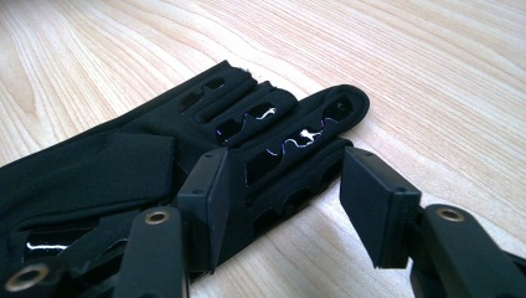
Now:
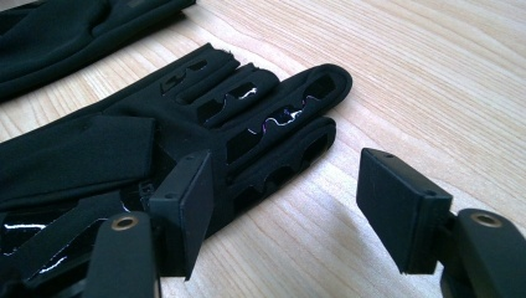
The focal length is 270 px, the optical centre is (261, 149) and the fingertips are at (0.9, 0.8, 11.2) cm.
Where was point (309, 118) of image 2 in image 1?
[328, 140]
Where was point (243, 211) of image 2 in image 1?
[263, 232]
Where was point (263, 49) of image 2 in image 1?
[279, 66]
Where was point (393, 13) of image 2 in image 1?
[407, 31]
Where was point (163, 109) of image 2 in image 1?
[181, 128]
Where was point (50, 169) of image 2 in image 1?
[71, 187]
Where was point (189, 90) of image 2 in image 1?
[207, 108]
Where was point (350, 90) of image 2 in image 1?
[367, 111]
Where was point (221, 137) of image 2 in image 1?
[241, 157]
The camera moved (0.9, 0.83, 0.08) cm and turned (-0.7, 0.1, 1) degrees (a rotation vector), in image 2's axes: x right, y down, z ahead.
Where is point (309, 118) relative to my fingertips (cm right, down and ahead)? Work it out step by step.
In image 1: (328, 140)
Lens distortion: small
Corrected for the turn = (328, 140) rotated by (0.7, -0.1, -1) degrees = (327, 136)
Disparity in x = 327 − 309 = 18 px
Pixels from centre = 327 − 261 = 66 px
Depth = (focal length × move right − pixels from centre × move ahead) ÷ disparity = (270 × 0.9 − 66 × 0.08) ÷ 18 = (243 − 5.28) ÷ 18 = 237.72 ÷ 18 = 13.2 cm
Right of the camera = (x − centre x) × depth ÷ focal length = (309 − 261) × 13.2 ÷ 270 = 2.3 cm
Down from the camera = (y − centre y) × depth ÷ focal length = (118 − 149) × 13.2 ÷ 270 = -1.5 cm
Offset = (right, down, depth) − fingertips = (2.3, -1.5, 13.2) − (0.9, 0.8, 11.2) = (1.4, -2.3, 2.0) cm
If I closed now, would that point be between the fingertips? no
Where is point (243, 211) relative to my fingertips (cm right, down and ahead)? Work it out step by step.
In image 1: (263, 232)
Lens distortion: small
Corrected for the turn = (263, 232) rotated by (0.7, -0.1, -1) degrees = (264, 228)
Disparity in x = 264 − 243 = 21 px
Pixels from centre = 264 − 261 = 3 px
Depth = (focal length × move right − pixels from centre × move ahead) ÷ disparity = (270 × 0.9 − 3 × 0.08) ÷ 21 = (243 − 0.24) ÷ 21 = 242.76 ÷ 21 = 11.6 cm
Right of the camera = (x − centre x) × depth ÷ focal length = (243 − 261) × 11.6 ÷ 270 = -0.8 cm
Down from the camera = (y − centre y) × depth ÷ focal length = (211 − 149) × 11.6 ÷ 270 = 2.7 cm
Offset = (right, down, depth) − fingertips = (-0.8, 2.7, 11.6) − (0.9, 0.8, 11.2) = (-1.7, 1.9, 0.4) cm
If I closed now, would that point be between the fingertips? no
